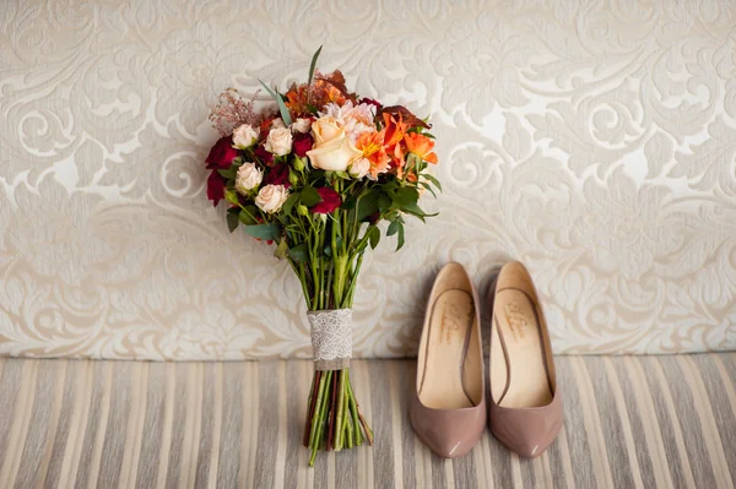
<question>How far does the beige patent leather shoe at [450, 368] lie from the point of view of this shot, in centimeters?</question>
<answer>around 115.3 cm</answer>
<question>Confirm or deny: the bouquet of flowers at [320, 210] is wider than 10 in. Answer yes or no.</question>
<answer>no</answer>
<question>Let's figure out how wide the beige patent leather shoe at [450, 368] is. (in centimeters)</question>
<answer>around 7.2 cm</answer>
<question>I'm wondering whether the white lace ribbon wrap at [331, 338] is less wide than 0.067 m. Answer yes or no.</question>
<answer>yes</answer>
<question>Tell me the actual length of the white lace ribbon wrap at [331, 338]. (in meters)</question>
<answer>around 0.063 m</answer>
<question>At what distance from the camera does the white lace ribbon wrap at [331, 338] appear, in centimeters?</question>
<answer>around 106.1 cm</answer>
